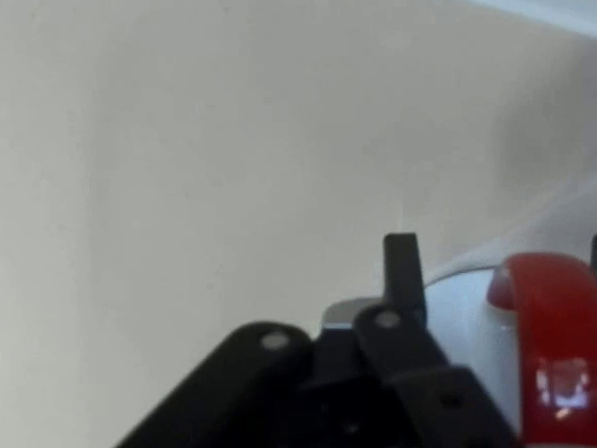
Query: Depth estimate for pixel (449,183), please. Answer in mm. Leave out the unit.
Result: 188
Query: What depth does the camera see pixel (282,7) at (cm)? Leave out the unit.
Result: 16.5
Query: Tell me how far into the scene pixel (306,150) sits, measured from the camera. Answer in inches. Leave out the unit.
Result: 7.4
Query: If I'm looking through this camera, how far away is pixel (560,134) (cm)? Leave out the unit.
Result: 17.4
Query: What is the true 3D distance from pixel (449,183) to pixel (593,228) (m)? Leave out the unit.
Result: 0.040
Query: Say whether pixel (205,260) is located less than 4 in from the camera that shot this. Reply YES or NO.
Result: NO
